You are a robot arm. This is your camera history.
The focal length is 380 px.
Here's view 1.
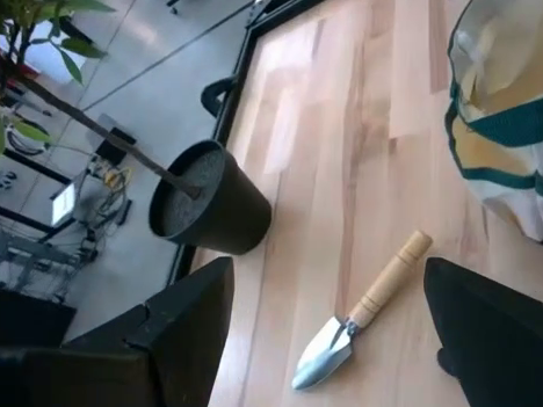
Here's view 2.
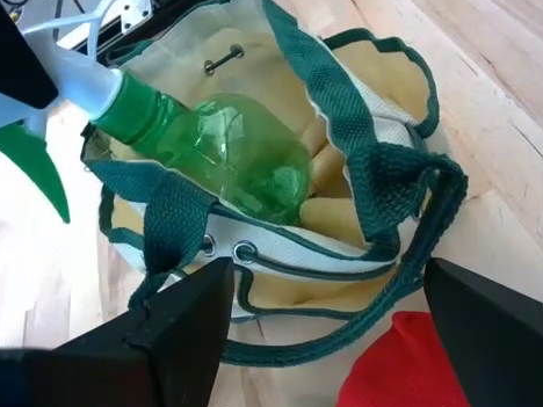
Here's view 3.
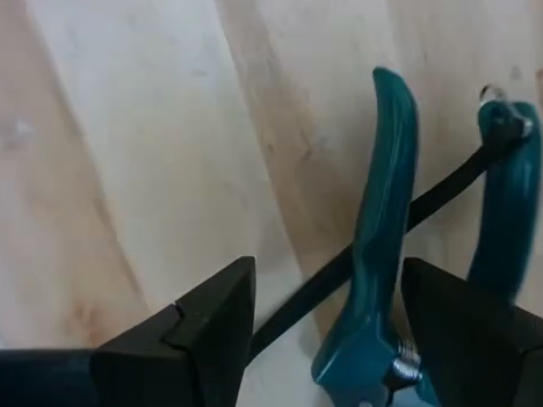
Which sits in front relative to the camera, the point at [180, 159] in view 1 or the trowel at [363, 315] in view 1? The trowel at [363, 315] in view 1 is nearer the lens.
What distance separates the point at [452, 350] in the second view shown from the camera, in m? The point at [452, 350] in the second view shown sits about 0.09 meters away.
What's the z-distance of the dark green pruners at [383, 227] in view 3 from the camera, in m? Somewhere near 0.10 meters.
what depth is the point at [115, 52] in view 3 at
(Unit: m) 0.10 meters.
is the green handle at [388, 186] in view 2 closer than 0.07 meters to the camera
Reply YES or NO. NO
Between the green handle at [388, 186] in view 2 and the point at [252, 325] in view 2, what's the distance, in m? It comes to 0.18 meters.
